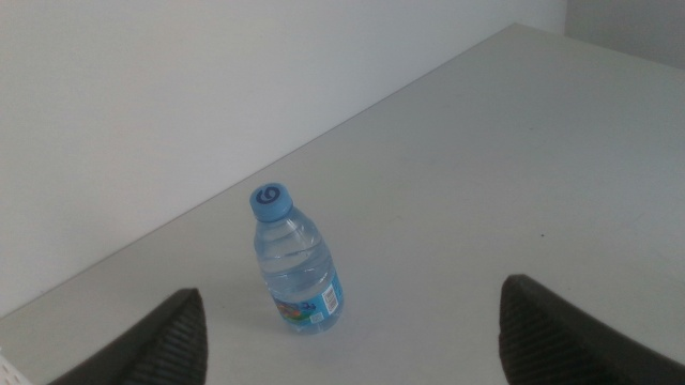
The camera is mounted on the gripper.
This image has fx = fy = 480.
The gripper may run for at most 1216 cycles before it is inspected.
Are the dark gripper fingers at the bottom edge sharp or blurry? They are blurry
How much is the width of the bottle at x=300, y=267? 0.061 m
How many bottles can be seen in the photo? One bottle
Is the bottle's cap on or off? The cap is on.
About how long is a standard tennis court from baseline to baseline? A standard tennis court is about 23.8 metres long.
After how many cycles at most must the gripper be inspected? 1216 cycles
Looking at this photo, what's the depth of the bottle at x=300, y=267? 0.416 m
